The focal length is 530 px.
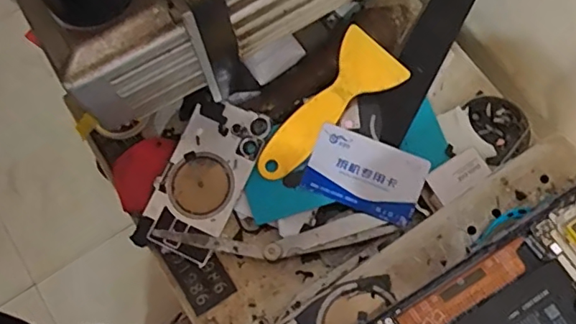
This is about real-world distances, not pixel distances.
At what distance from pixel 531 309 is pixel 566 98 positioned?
0.901ft

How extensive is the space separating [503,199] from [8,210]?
63.24 inches

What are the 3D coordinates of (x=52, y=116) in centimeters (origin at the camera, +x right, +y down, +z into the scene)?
(-70.6, -13.8, 159.7)

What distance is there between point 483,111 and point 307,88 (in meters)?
0.144

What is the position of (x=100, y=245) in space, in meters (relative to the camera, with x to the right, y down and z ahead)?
(-0.525, 0.233, 1.474)

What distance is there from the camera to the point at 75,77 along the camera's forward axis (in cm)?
31.2

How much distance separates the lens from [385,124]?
41.8 cm

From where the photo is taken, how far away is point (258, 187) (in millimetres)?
411

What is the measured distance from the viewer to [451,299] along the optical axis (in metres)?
0.258

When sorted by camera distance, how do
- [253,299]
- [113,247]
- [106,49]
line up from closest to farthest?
[106,49], [253,299], [113,247]

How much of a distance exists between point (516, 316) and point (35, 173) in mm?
1617

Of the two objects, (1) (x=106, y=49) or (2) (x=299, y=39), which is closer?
(1) (x=106, y=49)

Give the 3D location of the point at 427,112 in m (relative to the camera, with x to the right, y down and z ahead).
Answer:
(0.110, -0.039, 0.422)

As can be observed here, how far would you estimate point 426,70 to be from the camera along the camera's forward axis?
431 millimetres

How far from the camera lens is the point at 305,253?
1.299 feet

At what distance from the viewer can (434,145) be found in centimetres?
41.7

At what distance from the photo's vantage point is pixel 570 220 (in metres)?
0.266

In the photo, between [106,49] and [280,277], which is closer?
[106,49]

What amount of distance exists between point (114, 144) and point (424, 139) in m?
0.251

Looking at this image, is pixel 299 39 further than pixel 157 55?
Yes

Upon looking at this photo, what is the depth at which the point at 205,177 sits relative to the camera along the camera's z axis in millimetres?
417

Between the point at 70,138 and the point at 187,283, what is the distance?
1335 millimetres

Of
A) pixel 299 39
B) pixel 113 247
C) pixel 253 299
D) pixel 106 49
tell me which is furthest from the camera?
pixel 113 247
